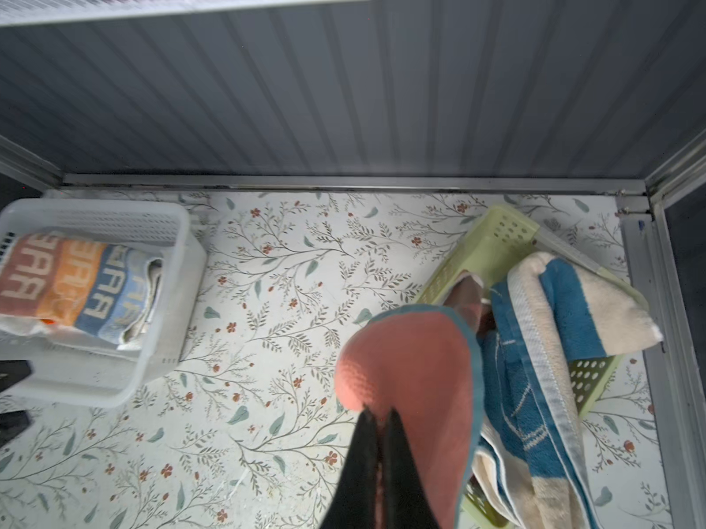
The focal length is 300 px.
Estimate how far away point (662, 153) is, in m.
0.43
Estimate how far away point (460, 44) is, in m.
0.32
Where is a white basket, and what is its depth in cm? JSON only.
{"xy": [165, 230], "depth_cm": 48.3}
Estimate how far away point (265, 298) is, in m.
0.49
